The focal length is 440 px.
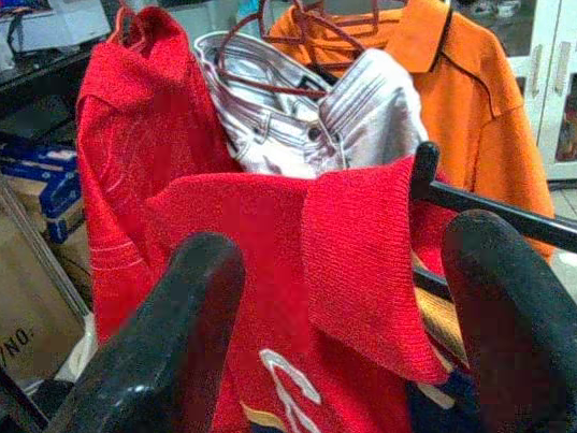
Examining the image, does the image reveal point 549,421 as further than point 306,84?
No

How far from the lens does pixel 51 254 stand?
0.948 m

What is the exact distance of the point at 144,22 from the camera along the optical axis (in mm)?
424

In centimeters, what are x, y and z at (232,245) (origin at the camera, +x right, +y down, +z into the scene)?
(-1.3, 0.7, 10.0)

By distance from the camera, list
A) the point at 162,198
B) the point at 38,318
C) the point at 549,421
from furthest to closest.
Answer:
the point at 38,318
the point at 162,198
the point at 549,421

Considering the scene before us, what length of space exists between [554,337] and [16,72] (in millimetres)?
1262

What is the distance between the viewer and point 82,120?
32.7cm

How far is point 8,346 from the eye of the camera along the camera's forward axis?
3.156 ft

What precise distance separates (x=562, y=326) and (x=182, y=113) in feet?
1.325

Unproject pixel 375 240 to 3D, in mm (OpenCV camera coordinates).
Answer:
(31, 9, 157)

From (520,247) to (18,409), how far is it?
62.0cm

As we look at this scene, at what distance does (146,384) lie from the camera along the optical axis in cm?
6.1

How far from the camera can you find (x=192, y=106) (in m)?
0.435

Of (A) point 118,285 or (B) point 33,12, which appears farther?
(B) point 33,12

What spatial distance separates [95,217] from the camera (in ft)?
1.123

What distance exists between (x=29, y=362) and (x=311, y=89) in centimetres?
93.4

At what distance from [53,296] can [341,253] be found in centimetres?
108.2

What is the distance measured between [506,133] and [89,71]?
0.398m

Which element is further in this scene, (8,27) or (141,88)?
(8,27)

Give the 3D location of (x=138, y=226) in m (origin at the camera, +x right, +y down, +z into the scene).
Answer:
(-0.123, 0.008, 0.366)

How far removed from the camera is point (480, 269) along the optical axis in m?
0.082

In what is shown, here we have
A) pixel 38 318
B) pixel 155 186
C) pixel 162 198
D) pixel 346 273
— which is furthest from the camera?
pixel 38 318

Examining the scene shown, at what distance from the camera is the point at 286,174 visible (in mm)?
444
